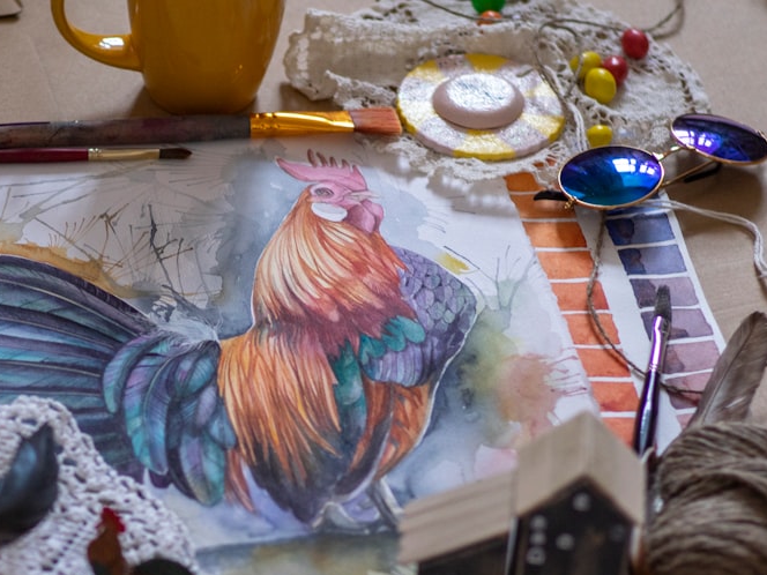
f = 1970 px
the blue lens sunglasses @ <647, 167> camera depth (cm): 95
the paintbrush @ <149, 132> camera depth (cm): 98
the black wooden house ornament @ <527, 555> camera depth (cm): 70
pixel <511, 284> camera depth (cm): 91
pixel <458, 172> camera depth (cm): 97
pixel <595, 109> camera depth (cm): 101
